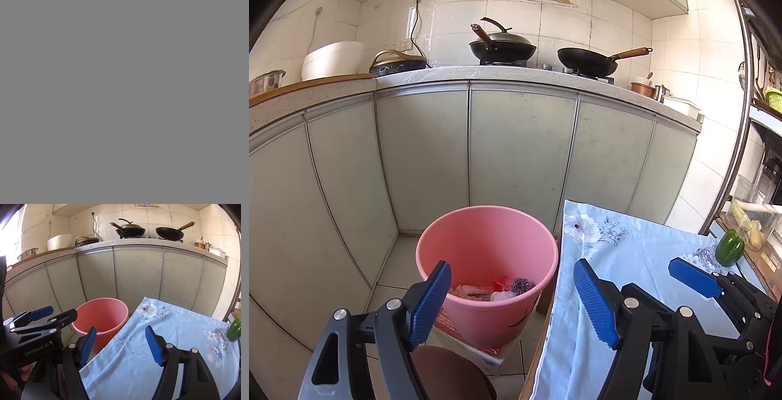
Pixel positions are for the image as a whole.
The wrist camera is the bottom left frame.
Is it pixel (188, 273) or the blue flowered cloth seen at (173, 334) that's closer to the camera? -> That would be the blue flowered cloth seen at (173, 334).
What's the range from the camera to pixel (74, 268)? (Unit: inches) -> Close to 29.7 in.
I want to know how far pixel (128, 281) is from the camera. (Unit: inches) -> 31.0 in, roughly.
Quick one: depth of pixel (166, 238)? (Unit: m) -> Looks like 0.659 m.
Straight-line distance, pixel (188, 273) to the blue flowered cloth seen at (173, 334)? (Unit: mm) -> My estimate is 644 mm.
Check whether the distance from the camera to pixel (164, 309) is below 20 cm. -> no
